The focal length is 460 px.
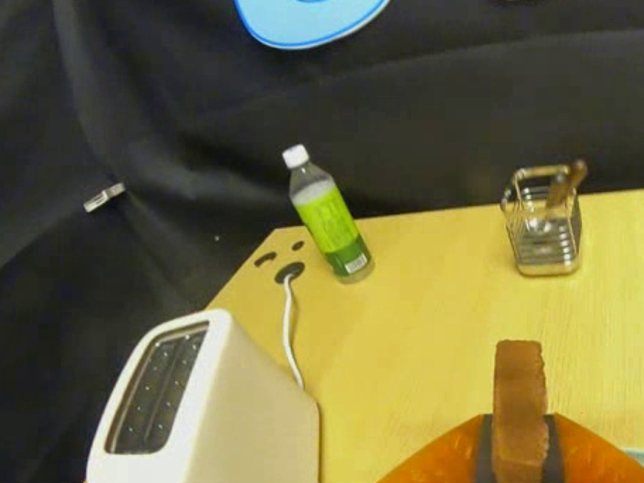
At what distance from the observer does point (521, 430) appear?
10.7 centimetres

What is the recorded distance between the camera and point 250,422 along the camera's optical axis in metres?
0.31

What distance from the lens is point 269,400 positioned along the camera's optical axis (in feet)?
1.13

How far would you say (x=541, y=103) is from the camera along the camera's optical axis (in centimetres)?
53.1

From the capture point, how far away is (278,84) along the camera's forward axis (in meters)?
0.71

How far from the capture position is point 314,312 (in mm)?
586

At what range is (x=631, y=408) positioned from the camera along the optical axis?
10.98 inches

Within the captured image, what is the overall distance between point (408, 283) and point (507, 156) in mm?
252

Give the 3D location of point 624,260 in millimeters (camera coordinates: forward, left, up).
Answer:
(415, -318, -25)

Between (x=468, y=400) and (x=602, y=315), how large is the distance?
16.1cm

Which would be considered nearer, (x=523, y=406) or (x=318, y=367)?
(x=523, y=406)

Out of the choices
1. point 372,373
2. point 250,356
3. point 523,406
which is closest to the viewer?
point 523,406

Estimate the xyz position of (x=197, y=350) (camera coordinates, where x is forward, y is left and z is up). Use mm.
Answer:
(327, 98, -87)

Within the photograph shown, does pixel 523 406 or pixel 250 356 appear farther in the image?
pixel 250 356

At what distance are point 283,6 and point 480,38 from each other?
1.023 feet

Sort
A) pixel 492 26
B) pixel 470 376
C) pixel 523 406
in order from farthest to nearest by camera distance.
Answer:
pixel 492 26 → pixel 470 376 → pixel 523 406

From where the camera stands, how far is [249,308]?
662 mm

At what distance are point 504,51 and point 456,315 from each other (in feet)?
1.26

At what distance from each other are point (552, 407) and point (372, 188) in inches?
20.00

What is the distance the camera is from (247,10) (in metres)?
0.66

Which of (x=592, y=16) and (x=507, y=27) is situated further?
(x=507, y=27)

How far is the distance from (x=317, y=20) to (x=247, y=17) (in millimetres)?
133

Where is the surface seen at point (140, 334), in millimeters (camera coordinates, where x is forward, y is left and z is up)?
(1032, 456, -235)
